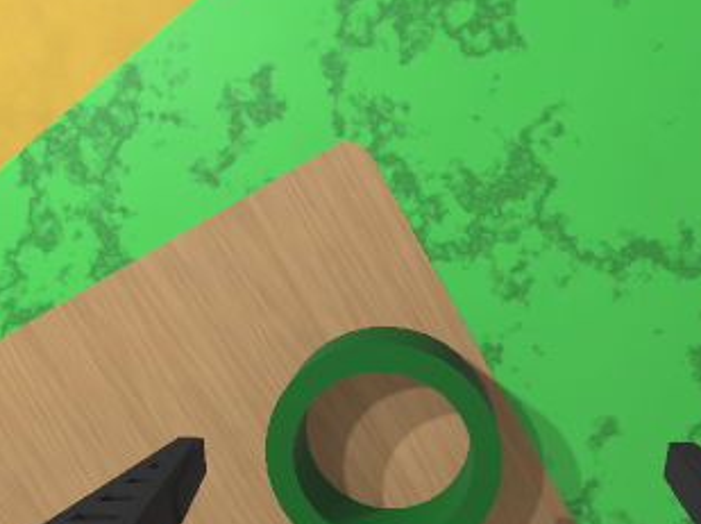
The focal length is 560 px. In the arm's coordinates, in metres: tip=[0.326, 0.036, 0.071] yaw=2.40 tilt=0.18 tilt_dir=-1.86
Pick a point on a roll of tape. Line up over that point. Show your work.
Roll of tape: pixel (352, 518)
Spot straight below the gripper: (437, 318)
Offset right in the picture ≈ -0.037 m
Offset up in the picture ≈ -0.090 m
Picture right, in the arm's axes = (cos(yaw), sin(yaw)) = (cos(2.40), sin(2.40)) = (-0.737, 0.675)
Picture up, in the arm's axes = (-sin(yaw), cos(yaw)) = (-0.675, -0.737)
Move = offset right · picture right + offset up · picture up = -0.037 · (-0.737, 0.675) + (-0.090) · (-0.675, -0.737) = (0.088, 0.041) m
New position = tip + move = (0.326, 0.036) + (0.088, 0.041) = (0.414, 0.077) m
Length of the move = √(0.088² + 0.041²) = 0.097 m
Lined up already (within 0.02 m)? 0.097 ≥ 0.02, so no
